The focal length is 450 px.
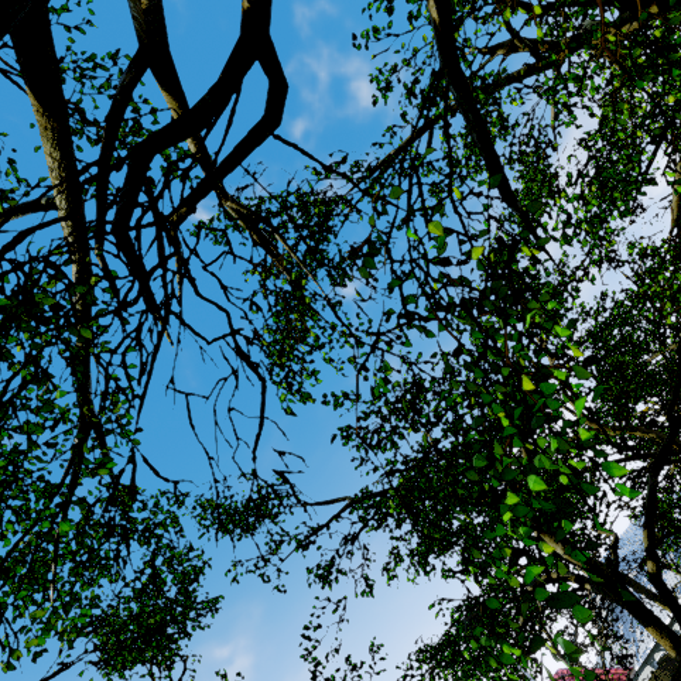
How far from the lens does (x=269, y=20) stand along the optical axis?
268cm

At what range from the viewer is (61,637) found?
7183 millimetres

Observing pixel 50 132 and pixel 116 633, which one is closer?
pixel 50 132

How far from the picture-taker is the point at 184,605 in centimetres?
1399

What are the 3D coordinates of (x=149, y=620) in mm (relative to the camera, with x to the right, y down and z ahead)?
(-4976, 7405, 12028)

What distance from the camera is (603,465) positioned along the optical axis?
246 cm

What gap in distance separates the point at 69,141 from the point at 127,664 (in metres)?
13.2

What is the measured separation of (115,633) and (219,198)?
1309 cm

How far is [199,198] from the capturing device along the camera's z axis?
3139 millimetres

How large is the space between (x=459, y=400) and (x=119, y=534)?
25.3 ft

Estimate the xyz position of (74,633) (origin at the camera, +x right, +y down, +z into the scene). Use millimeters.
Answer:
(-4333, 4832, 7587)

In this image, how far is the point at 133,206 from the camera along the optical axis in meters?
2.52

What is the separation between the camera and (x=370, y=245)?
133 inches

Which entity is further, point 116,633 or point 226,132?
point 116,633

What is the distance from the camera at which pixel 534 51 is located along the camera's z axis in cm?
910

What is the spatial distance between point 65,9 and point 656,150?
1014 cm

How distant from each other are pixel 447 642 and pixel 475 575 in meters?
8.51

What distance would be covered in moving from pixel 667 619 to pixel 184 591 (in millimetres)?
36383

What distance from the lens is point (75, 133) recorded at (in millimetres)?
7359

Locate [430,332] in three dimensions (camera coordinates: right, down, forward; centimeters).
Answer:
(87, -6, 425)

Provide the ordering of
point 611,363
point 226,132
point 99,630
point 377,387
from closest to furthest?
point 226,132 → point 377,387 → point 99,630 → point 611,363

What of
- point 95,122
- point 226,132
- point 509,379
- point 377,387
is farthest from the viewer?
point 95,122

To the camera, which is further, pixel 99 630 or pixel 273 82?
pixel 99 630
